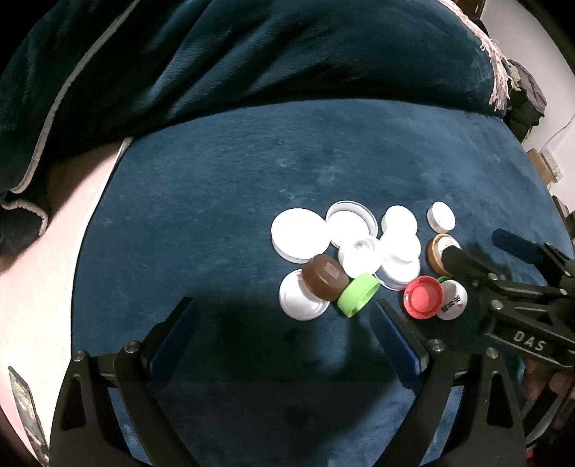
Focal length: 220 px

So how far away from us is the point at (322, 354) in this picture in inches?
4.6 inches.
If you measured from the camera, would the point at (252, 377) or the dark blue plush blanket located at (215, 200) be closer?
The point at (252, 377).
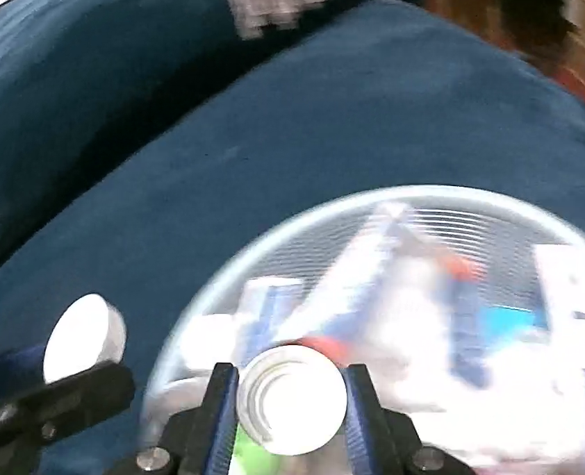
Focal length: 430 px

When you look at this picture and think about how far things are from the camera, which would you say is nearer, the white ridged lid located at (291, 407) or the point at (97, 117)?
The white ridged lid located at (291, 407).
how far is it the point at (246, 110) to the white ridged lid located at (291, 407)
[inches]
18.7 inches.
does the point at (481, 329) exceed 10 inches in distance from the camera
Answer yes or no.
No.
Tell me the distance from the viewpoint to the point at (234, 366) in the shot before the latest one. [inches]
4.4 inches.
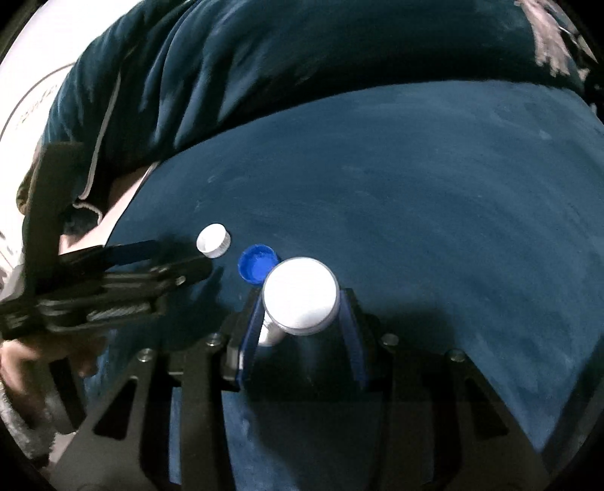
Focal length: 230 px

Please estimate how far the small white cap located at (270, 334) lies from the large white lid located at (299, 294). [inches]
1.8 inches.
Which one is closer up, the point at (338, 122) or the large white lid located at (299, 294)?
The large white lid located at (299, 294).
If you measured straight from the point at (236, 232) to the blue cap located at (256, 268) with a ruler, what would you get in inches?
1.8 inches.
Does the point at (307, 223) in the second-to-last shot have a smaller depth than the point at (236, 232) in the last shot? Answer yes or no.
No.
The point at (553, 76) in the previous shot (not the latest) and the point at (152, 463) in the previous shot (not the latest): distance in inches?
62.7 inches.
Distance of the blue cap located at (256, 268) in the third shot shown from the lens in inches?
6.9 inches.
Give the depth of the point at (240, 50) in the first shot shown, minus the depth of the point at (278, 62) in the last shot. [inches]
-3.0 inches.
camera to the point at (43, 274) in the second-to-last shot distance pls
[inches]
17.6 inches.
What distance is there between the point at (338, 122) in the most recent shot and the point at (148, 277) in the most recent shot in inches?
9.7 inches.
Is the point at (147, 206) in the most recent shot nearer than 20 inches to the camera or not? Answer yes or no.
Yes.
